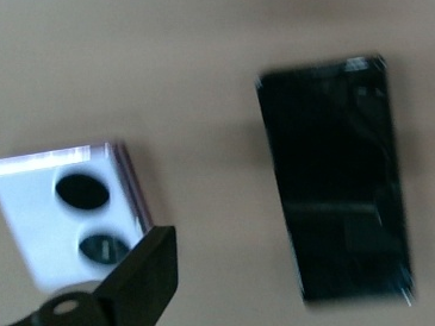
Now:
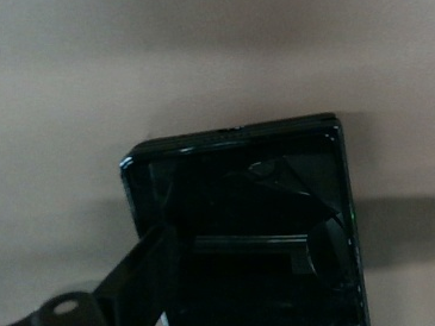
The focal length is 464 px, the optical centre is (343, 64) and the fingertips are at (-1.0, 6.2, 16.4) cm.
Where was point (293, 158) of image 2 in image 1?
[359, 97]
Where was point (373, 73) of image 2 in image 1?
[410, 32]
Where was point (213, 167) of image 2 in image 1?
[311, 90]
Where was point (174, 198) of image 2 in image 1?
[287, 115]
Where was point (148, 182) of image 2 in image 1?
[270, 98]
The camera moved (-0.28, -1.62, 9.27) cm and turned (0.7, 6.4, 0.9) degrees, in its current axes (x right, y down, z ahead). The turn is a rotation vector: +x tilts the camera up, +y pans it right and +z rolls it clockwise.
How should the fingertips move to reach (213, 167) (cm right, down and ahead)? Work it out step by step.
Same point in image 1: (311, 90)
Lens distortion: small
Corrected for the turn = (311, 90) rotated by (-0.7, -6.4, -0.9) degrees = (259, 97)
Shift in y = 97 - 167 = -70 px
Pixels from centre = 97 - 64 = 33 px
Depth = (focal length × move down - pixels from centre × move ahead) / shift = (464 × (-1.62) - 33 × 9.27) / (-70) = (-751.68 - 305.91) / (-70) = -1057.59 / (-70) = 15.1 cm
Right of the camera = (x - centre x) × depth / focal length = (213 - 343) × 15.1 / 464 = -4.2 cm
Down from the camera = (y - centre y) × depth / focal length = (167 - 64) × 15.1 / 464 = 3.4 cm
From the fingertips = (right, down, depth) - fingertips = (-4.2, 3.4, 15.1) - (-1.0, 6.2, 16.4) = (-3.2, -2.8, -1.3) cm
Would closing now pinch that exact spot? no
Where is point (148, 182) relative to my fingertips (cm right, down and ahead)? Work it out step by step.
Same point in image 1: (270, 98)
Lens distortion: small
Corrected for the turn = (270, 98) rotated by (-0.7, -6.4, -0.9) degrees = (216, 106)
Shift in y = 106 - 182 = -76 px
Pixels from centre = 106 - 64 = 42 px
Depth = (focal length × move down - pixels from centre × move ahead) / shift = (464 × (-1.62) - 42 × 9.27) / (-76) = (-751.68 - 389.34) / (-76) = -1141.02 / (-76) = 15.0 cm
Right of the camera = (x - centre x) × depth / focal length = (148 - 343) × 15.0 / 464 = -6.3 cm
Down from the camera = (y - centre y) × depth / focal length = (182 - 64) × 15.0 / 464 = 3.8 cm
From the fingertips = (right, down, depth) - fingertips = (-6.3, 3.8, 15.0) - (-1.0, 6.2, 16.4) = (-5.3, -2.4, -1.4) cm
Would closing now pinch that exact spot? no
